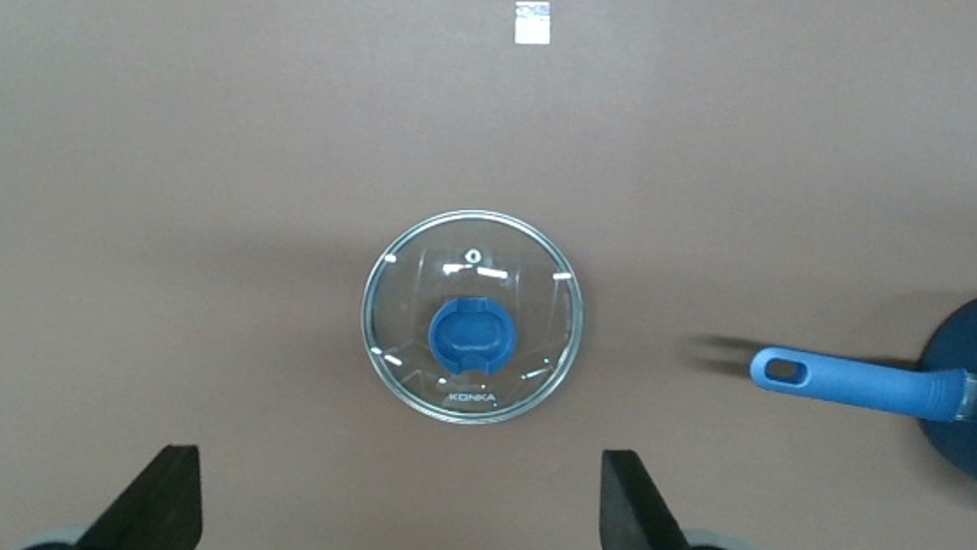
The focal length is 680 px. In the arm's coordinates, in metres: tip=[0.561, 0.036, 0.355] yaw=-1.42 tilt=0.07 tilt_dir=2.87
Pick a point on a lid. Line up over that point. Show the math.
Lid: at (470, 298)
Going straight down, the gripper lands at: (446, 217)
Gap right in the image: about 0.017 m
Gap up in the image: about -0.053 m
Image right, in the arm's axes = (cos(yaw), sin(yaw)) = (cos(-1.42), sin(-1.42)) = (0.150, -0.989)
Image up, in the arm's axes = (-sin(yaw), cos(yaw)) = (0.989, 0.150)
Move = gap right * image right + gap up * image up = 0.017 * (0.150, -0.989) + (-0.053) * (0.989, 0.150) = (-0.050, -0.025) m
New position = tip + move = (0.561, 0.036) + (-0.050, -0.025) = (0.511, 0.011) m
Length of the move = sqrt((-0.050)^2 + (-0.025)^2) = 0.056 m
Lined up already (within 0.02 m)? 0.056 >= 0.02, so no
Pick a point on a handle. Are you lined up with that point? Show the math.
Handle: at (928, 394)
Going straight down, the gripper lands at: (446, 217)
Gap right in the image: about 0.318 m
Gap up in the image: about -0.110 m
Image right, in the arm's axes = (cos(yaw), sin(yaw)) = (cos(-1.42), sin(-1.42)) = (0.150, -0.989)
Image up, in the arm's axes = (-sin(yaw), cos(yaw)) = (0.989, 0.150)
Move = gap right * image right + gap up * image up = 0.318 * (0.150, -0.989) + (-0.110) * (0.989, 0.150) = (-0.061, -0.331) m
New position = tip + move = (0.561, 0.036) + (-0.061, -0.331) = (0.500, -0.295) m
Length of the move = sqrt((-0.061)^2 + (-0.331)^2) = 0.337 m
Lined up (within 0.02 m)? 0.337 >= 0.02, so no
